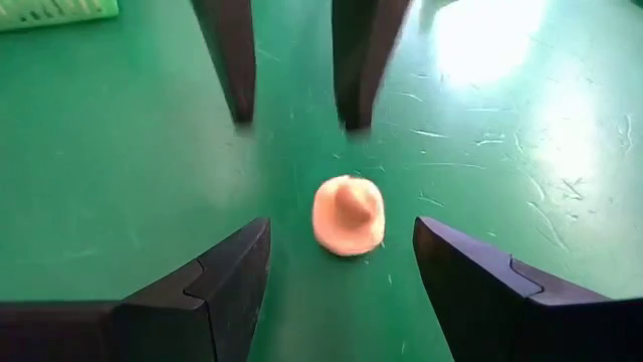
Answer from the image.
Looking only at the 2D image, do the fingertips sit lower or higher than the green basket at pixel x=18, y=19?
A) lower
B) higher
A
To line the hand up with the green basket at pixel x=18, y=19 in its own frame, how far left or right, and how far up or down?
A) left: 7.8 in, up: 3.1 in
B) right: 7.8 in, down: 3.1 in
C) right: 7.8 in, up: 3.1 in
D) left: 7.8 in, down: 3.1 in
A
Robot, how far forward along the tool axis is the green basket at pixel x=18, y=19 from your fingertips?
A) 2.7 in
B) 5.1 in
B
